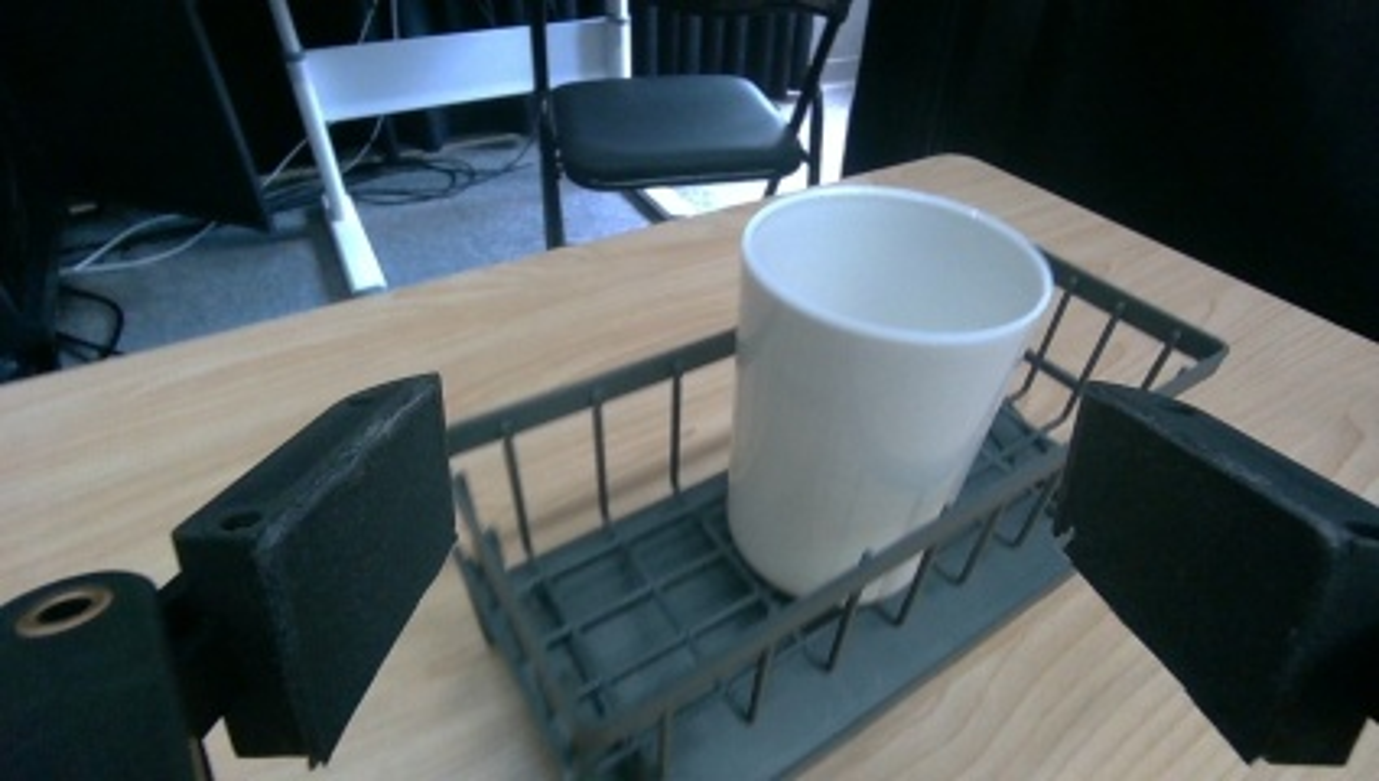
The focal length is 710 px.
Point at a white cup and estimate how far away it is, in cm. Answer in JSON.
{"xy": [899, 291], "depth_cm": 20.4}
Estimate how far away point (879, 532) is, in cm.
18.3
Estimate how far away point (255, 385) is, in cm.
35.1
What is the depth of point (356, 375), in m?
0.360
